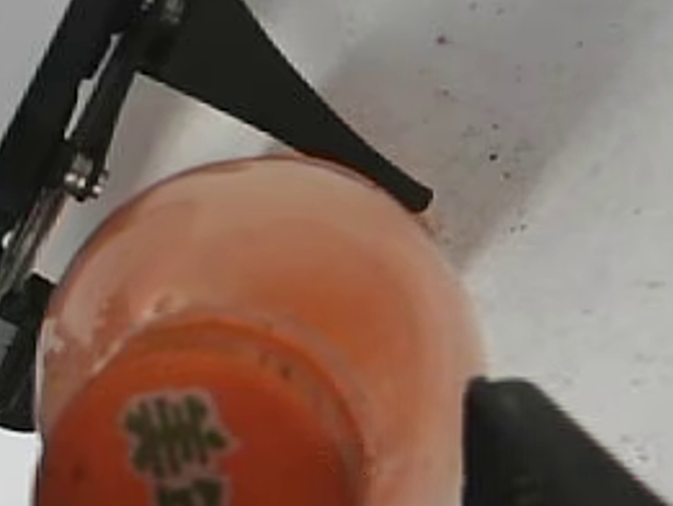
true distance the spot at (x=99, y=484) to the spot at (x=364, y=326) (meters) ... 0.039
depth reading for the spot at (x=104, y=414) (meters) ... 0.113
depth of the cap at pixel (x=199, y=504) (meters) ... 0.110
viewer distance to the spot at (x=266, y=305) (meters) ... 0.132
viewer distance to the spot at (x=313, y=373) (meters) ... 0.119
nearest pick (the spot at (x=99, y=484), the spot at (x=364, y=326)) ... spot at (x=99, y=484)
camera range to the spot at (x=354, y=329) (meters) ... 0.137
spatial distance the spot at (x=104, y=414) to the cap at pixel (x=199, y=504) (meters) ... 0.012
